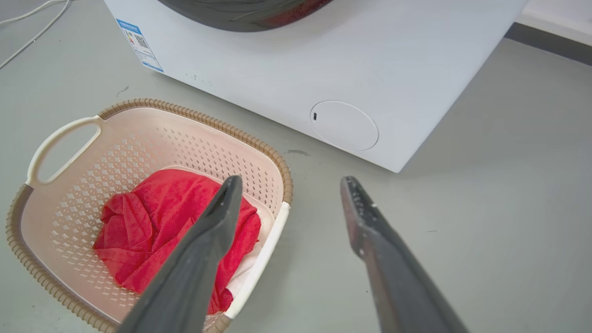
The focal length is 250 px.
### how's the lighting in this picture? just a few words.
bright and fairly even

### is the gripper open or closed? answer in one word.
open

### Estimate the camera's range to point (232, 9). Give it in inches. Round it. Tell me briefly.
It's about 10 inches away.

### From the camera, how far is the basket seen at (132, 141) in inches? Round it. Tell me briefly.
The basket seen at (132, 141) sits about 15 inches away.

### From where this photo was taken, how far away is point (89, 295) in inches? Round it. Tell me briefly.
Its depth is about 9 inches.

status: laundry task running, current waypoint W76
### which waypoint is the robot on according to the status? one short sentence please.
the robot is on waypoint W76.

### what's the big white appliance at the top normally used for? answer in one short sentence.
it's normally used for washing clothes.

